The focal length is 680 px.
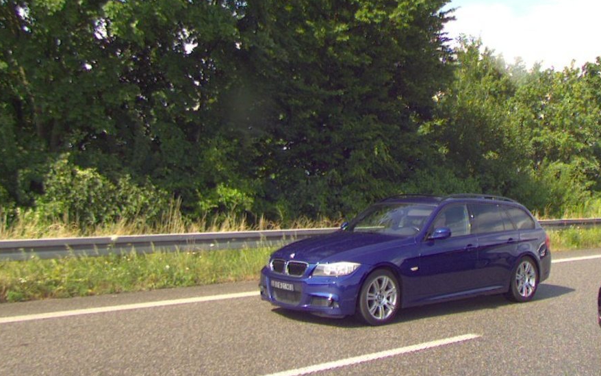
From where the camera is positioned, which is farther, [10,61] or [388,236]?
[10,61]

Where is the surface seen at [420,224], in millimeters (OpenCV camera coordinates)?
(1723, 512, 9682)

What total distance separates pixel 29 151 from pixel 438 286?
31.3 ft

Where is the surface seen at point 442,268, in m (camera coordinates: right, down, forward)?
(1.71, 0.93, 8.13)

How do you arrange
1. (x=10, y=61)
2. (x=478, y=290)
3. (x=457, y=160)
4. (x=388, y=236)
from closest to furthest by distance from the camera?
(x=388, y=236) → (x=478, y=290) → (x=10, y=61) → (x=457, y=160)

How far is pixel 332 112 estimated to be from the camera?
1840 centimetres

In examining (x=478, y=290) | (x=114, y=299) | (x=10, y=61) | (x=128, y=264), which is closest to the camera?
(x=478, y=290)

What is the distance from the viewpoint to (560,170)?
25.5 meters

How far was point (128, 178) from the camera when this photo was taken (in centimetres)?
1375

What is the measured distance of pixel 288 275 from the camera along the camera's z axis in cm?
825

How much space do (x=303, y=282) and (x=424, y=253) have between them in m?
1.46

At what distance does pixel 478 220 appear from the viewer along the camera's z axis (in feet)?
28.8

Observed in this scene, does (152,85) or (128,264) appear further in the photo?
(152,85)

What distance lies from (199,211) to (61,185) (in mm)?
2904

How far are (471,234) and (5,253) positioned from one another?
649 cm

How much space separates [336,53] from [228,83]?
4.05m

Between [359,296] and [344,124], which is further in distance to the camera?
[344,124]

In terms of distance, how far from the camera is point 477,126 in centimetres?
2470

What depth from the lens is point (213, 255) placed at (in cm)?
1168

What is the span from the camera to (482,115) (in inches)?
933

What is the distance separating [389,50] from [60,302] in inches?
467

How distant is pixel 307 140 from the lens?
18.2 metres

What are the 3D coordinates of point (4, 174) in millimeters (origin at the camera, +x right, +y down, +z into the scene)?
(-5960, -263, 13807)
